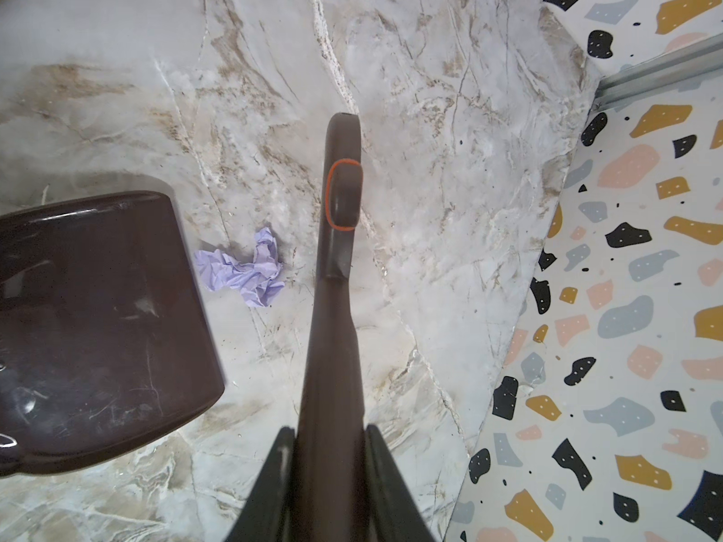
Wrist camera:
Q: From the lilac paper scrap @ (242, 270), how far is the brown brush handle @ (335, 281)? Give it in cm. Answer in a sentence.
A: As the crow flies, the lilac paper scrap @ (242, 270) to the brown brush handle @ (335, 281) is 14 cm.
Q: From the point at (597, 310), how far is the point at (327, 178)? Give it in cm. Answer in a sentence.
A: As the crow flies, the point at (597, 310) to the point at (327, 178) is 43 cm.
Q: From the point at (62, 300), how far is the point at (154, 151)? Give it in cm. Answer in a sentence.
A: As the crow flies, the point at (62, 300) to the point at (154, 151) is 11 cm.
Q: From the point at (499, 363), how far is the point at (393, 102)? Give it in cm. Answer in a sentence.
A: As the crow flies, the point at (499, 363) to the point at (393, 102) is 32 cm.
